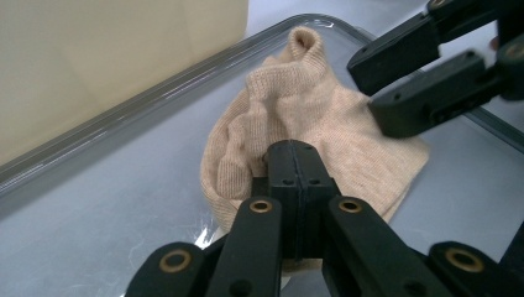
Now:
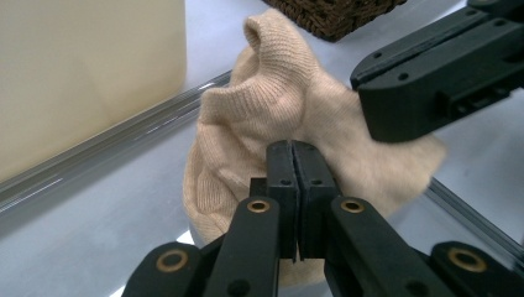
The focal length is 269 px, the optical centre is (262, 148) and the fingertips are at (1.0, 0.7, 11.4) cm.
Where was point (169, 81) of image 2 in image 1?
[234, 28]
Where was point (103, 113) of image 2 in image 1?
[188, 50]
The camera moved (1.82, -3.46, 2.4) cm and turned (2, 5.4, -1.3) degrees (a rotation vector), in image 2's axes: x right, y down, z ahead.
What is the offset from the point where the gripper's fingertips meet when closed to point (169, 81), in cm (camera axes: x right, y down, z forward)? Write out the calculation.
Same point in image 1: (234, 28)
Lens distortion: small
With the camera's turn undone = (234, 28) rotated by (-2, -5.4, 1.3) degrees = (211, 37)
Parallax in y = 37 - 81 = -44 px
Pixels from centre = 37 - 148 = -111 px
Depth = (focal length * move down - pixels from centre * move ahead) / parallax = (269 * (-3.46) - (-111) * 2.4) / (-44) = (-930.74 - (-266.4)) / (-44) = -664.34 / (-44) = 15.1 cm
Right of the camera = (x - centre x) * depth / focal length = (169 - 262) * 15.1 / 269 = -5.2 cm
Down from the camera = (y - centre y) * depth / focal length = (81 - 148) * 15.1 / 269 = -3.8 cm
Offset = (right, down, depth) - fingertips = (-5.2, -3.8, 15.1) - (1.0, 0.7, 11.4) = (-6.2, -4.5, 3.7) cm
Between the fingers? no
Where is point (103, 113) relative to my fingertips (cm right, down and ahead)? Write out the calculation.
Same point in image 1: (188, 50)
Lens distortion: small
With the camera's turn undone = (188, 50) rotated by (-2, -5.4, 1.3) degrees = (163, 56)
Parallax in x = 163 - 103 = 60 px
Pixels from centre = 163 - 262 = -99 px
Depth = (focal length * move right - pixels from centre * move ahead) / parallax = (269 * 1.82 - (-99) * 2.4) / 60 = (489.58 - (-237.6)) / 60 = 727.18 / 60 = 12.1 cm
Right of the camera = (x - centre x) * depth / focal length = (103 - 262) * 12.1 / 269 = -7.2 cm
Down from the camera = (y - centre y) * depth / focal length = (113 - 148) * 12.1 / 269 = -1.6 cm
Offset = (right, down, depth) - fingertips = (-7.2, -1.6, 12.1) - (1.0, 0.7, 11.4) = (-8.2, -2.3, 0.7) cm
Between the fingers? no
